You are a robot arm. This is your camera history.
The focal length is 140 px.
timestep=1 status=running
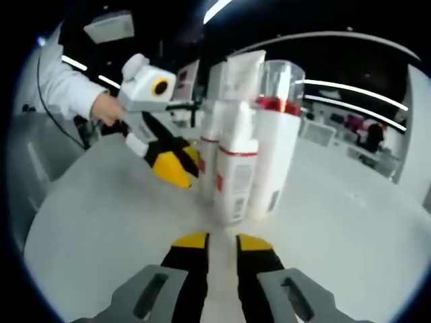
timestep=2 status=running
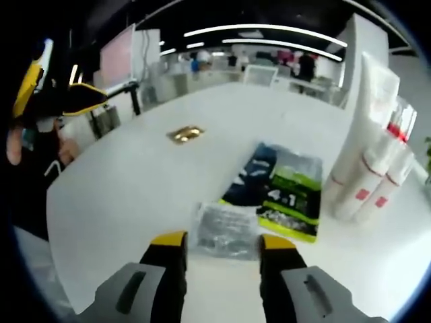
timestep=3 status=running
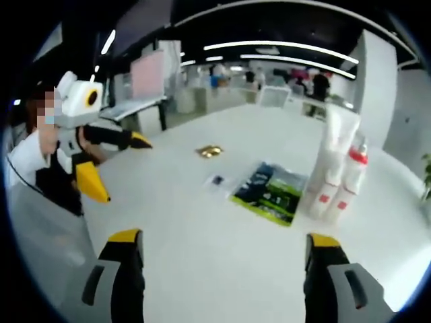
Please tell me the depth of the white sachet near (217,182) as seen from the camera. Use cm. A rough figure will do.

30 centimetres

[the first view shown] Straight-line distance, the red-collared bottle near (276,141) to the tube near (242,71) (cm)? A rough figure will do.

9 centimetres

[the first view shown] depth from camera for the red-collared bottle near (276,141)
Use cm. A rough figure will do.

12 centimetres

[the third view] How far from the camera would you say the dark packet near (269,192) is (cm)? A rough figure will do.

27 centimetres

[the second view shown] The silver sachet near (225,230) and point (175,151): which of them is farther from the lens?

point (175,151)

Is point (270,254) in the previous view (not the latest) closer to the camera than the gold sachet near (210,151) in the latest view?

yes

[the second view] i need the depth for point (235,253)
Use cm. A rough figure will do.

11 centimetres

